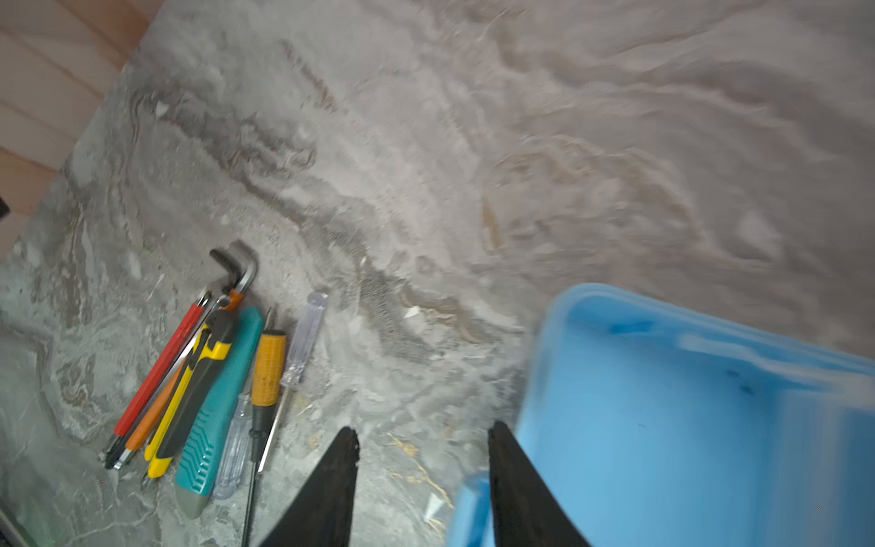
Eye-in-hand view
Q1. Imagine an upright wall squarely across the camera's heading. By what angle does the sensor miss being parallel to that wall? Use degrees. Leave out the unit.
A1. 76

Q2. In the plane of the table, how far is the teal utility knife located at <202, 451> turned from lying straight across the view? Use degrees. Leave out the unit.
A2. 78

